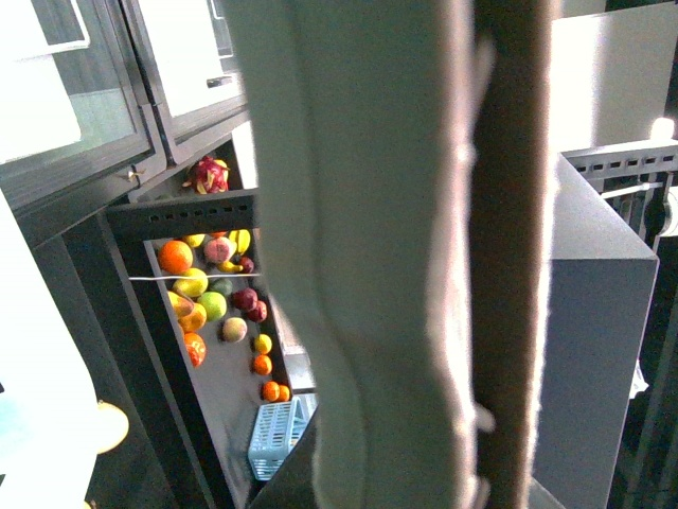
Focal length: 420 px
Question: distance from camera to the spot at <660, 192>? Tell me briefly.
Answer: The spot at <660, 192> sits about 68.9 centimetres away.

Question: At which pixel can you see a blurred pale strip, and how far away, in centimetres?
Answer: <360, 265>, 5.0 centimetres

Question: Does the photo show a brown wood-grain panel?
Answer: No

